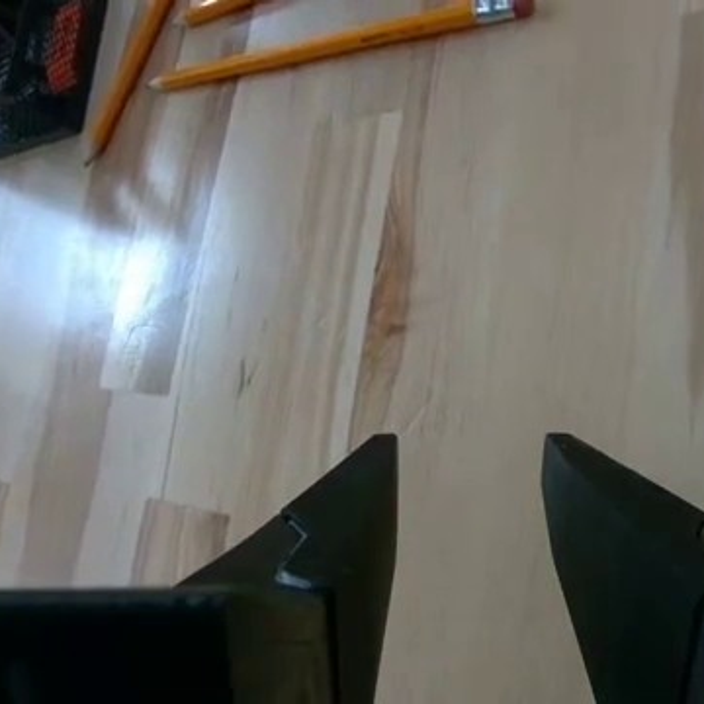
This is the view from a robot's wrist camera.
- TCP lateral offset to the pencil seen at (396, 36) (inches; positive means right): -0.8
